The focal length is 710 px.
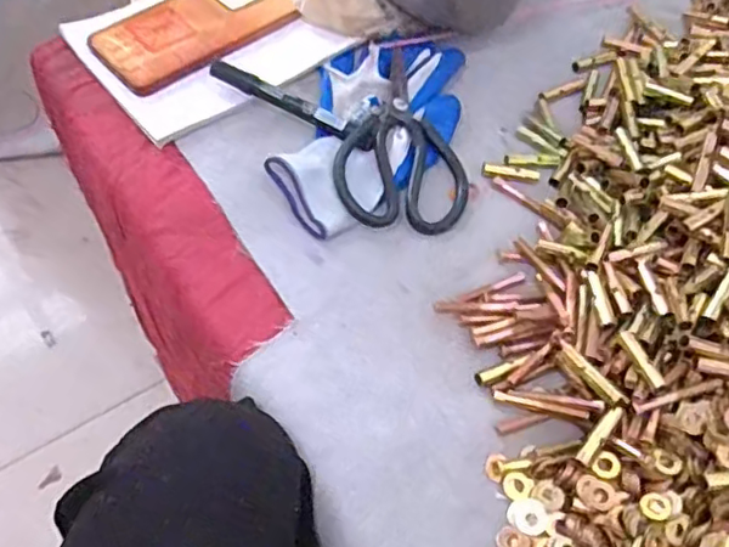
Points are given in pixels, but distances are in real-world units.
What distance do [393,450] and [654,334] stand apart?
179 millimetres

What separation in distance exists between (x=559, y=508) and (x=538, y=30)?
15.82 inches

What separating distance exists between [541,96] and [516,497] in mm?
327

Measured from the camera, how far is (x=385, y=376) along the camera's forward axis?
0.443 m

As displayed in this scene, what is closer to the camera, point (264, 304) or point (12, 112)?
point (264, 304)

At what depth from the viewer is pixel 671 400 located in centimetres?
42.7

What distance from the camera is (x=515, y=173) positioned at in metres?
0.537

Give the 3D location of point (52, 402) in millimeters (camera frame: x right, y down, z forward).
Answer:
(-389, 162, 890)

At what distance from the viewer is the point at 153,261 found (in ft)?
1.623

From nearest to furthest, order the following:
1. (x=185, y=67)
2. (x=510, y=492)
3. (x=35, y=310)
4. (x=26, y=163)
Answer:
1. (x=510, y=492)
2. (x=185, y=67)
3. (x=35, y=310)
4. (x=26, y=163)

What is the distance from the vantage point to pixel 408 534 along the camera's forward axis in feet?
1.296

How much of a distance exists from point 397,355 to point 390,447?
6.1cm

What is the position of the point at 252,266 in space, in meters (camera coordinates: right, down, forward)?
(-0.076, -0.004, 0.479)

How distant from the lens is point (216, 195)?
0.504 m

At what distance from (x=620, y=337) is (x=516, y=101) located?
0.742 ft

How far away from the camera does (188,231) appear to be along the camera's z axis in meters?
0.484

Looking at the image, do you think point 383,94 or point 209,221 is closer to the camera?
point 209,221

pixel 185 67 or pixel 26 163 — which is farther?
pixel 26 163

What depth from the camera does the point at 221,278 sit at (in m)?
0.470

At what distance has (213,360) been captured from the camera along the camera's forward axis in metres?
0.454

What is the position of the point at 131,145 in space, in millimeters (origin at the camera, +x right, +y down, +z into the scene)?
(-170, -93, 519)

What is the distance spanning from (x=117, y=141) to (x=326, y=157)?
0.500 ft

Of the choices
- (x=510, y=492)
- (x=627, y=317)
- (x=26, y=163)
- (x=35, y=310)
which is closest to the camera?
(x=510, y=492)
